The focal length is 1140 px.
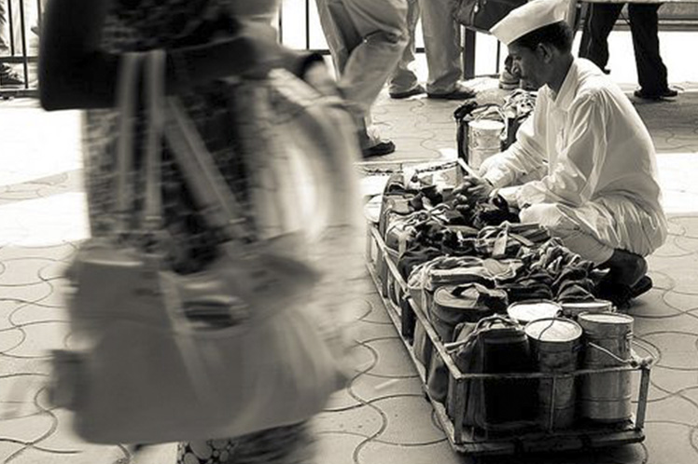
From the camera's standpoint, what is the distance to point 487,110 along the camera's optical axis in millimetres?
5545

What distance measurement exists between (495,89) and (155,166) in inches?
250

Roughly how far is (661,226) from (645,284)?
221 millimetres

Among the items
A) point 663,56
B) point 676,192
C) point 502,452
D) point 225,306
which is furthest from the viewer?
point 663,56

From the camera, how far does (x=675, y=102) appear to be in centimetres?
751

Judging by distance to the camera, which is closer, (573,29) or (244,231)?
(244,231)

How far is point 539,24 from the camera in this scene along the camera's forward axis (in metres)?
4.00

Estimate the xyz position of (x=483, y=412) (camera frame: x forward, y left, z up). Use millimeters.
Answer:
(3124, -371, -496)

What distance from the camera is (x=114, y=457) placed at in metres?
3.17

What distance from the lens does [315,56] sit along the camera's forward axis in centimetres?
165

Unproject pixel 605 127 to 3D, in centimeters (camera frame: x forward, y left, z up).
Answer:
(396, -89, 37)

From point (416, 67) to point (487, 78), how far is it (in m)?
0.76

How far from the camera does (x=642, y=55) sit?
744 cm

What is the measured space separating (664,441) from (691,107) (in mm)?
4600

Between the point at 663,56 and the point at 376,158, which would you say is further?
the point at 663,56

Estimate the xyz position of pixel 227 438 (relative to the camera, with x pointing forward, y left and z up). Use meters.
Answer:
(1.57, 0.17, -0.28)

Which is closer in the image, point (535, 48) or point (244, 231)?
point (244, 231)

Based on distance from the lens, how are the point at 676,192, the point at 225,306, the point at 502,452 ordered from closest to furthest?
1. the point at 225,306
2. the point at 502,452
3. the point at 676,192

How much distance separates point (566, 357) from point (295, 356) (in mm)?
1751

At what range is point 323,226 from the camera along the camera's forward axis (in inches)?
63.9

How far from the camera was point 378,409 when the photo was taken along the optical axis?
3431 millimetres

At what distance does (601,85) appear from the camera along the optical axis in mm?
3976

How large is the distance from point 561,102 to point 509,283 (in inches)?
36.5
